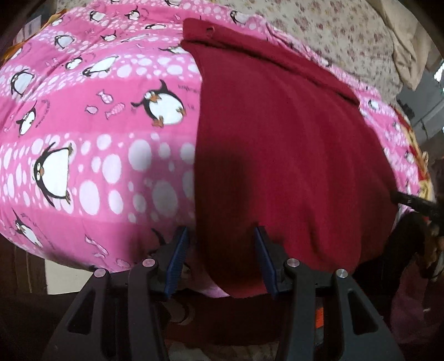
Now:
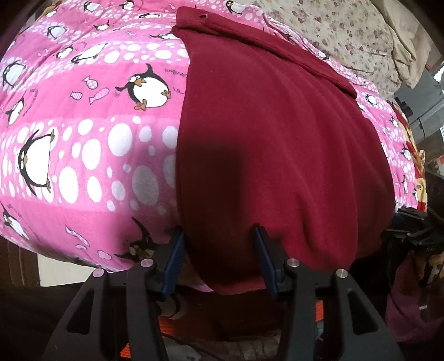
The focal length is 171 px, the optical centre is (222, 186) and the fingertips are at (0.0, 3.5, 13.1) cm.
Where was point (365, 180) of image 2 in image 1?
[368, 185]
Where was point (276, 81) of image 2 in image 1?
[282, 93]
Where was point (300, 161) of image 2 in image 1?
[304, 168]
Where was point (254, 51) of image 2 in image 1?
[260, 64]
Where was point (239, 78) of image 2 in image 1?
[247, 92]
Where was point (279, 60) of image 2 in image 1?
[284, 71]
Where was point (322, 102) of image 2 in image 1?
[326, 112]
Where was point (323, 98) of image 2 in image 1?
[326, 108]
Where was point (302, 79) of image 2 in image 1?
[306, 89]
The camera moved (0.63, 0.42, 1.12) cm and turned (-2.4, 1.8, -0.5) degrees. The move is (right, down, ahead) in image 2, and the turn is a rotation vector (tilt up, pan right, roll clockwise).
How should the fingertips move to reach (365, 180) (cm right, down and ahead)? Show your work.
Match in image 1: (368, 185)
Lens distortion: too large to triangulate
Estimated depth: about 16.1 cm
Right of the camera: about 18.3 cm
Down from the camera: about -0.8 cm
Offset = (right, down, depth) - fingertips = (18.3, -0.8, 16.1) - (0.0, 3.5, 13.1) = (18.3, -4.3, 3.0) cm
Between the fingers? no
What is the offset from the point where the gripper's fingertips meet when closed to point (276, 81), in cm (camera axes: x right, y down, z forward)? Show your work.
Match in image 1: (282, 93)
Lens distortion: too large to triangulate
Estimated depth: about 15.9 cm
Right of the camera: about 6.1 cm
Down from the camera: about -11.8 cm
Offset = (right, down, depth) - fingertips = (6.1, -11.8, 15.9) - (0.0, 3.5, 13.1) = (6.1, -15.3, 2.8) cm
Between the fingers? no
